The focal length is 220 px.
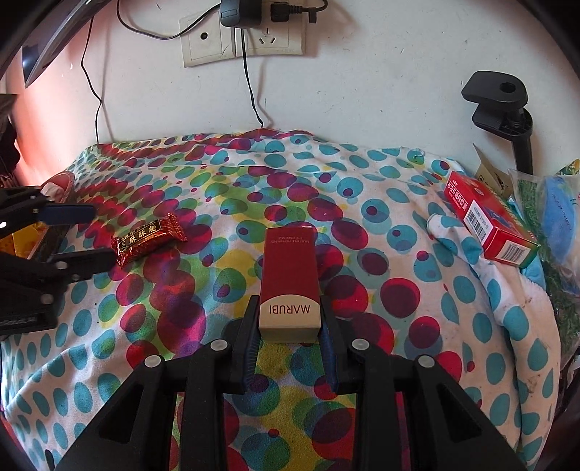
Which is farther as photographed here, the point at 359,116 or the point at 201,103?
the point at 201,103

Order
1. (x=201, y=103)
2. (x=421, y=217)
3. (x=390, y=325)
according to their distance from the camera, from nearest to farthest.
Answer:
1. (x=390, y=325)
2. (x=421, y=217)
3. (x=201, y=103)

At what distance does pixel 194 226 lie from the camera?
0.564 ft

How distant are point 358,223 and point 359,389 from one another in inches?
5.07

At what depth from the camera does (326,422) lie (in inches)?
3.34

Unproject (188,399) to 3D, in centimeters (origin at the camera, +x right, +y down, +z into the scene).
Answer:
(-3.0, 4.5, 4.9)

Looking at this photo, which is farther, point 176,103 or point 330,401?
point 176,103

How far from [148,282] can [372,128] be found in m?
0.289

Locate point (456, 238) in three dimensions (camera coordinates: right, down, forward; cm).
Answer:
(13.1, -0.6, 14.0)

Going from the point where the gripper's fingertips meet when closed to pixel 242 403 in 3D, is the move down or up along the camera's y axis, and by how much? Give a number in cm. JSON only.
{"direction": "down", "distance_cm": 4.3}

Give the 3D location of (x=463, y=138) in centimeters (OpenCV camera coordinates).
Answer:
(22.5, -13.9, 19.9)

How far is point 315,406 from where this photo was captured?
0.091 m

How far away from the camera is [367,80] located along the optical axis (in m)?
0.193

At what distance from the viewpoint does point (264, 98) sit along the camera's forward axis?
24.2 centimetres

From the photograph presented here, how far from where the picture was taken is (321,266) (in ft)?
0.471

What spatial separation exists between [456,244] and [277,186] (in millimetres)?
165

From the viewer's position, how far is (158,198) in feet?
0.656

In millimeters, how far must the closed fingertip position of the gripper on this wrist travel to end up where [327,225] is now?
70

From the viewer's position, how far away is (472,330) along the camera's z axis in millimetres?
106

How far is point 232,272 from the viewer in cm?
14.1

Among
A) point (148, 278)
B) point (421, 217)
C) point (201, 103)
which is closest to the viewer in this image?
point (148, 278)

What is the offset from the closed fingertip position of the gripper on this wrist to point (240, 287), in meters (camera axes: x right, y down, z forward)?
(-0.031, -0.011, 0.005)

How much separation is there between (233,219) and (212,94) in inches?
8.44

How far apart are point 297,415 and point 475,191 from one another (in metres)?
0.227

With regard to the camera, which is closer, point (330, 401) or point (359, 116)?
point (330, 401)

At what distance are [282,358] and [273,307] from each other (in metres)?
0.034

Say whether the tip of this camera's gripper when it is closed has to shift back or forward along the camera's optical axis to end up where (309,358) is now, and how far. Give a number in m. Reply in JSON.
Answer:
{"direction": "back", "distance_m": 0.022}
